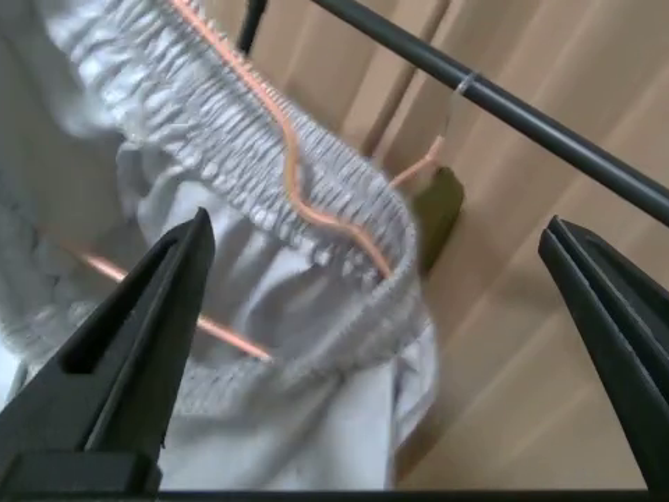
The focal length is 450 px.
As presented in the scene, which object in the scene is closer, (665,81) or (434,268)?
(665,81)

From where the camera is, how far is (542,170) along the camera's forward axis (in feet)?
1.725

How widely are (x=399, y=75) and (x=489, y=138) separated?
14.1 centimetres

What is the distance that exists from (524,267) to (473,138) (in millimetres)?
177

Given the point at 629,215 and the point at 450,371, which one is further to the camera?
the point at 450,371

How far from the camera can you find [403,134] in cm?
60.8

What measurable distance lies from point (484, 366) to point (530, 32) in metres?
0.450

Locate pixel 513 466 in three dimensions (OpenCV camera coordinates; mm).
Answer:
(285, 342, 712)

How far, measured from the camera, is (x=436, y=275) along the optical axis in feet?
2.165

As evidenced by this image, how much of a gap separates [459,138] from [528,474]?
53.2 cm

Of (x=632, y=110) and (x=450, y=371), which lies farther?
(x=450, y=371)

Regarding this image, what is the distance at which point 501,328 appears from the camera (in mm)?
634

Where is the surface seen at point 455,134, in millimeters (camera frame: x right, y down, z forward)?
(151, -147, 567)

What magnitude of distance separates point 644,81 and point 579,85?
5.9 cm

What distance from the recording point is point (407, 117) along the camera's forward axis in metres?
0.597

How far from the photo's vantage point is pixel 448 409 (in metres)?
0.745

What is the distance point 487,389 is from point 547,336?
0.140 metres

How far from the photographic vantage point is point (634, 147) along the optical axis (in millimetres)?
465

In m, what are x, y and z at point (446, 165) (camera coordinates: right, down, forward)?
(0.146, -0.112, 0.588)

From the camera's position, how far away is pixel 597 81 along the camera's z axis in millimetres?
460

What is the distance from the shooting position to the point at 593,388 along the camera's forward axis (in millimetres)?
591
